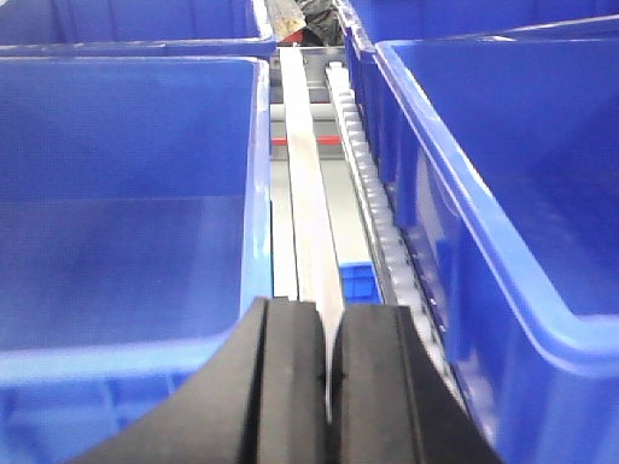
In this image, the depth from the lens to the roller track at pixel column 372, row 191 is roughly 72.7 cm.
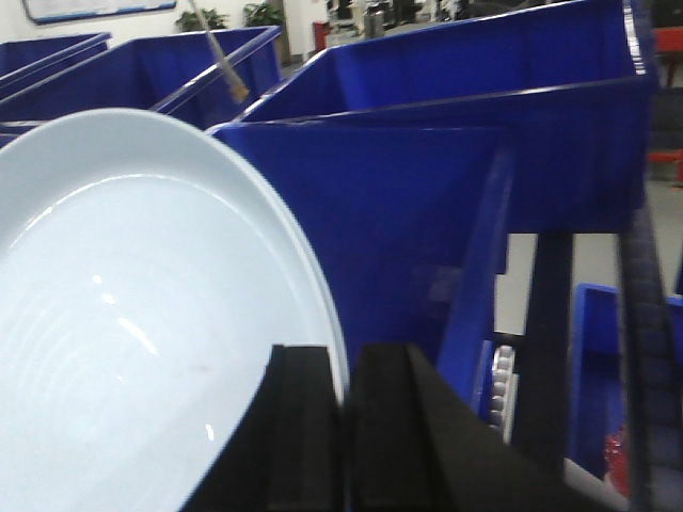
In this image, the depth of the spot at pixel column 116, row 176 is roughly 16.9 cm.
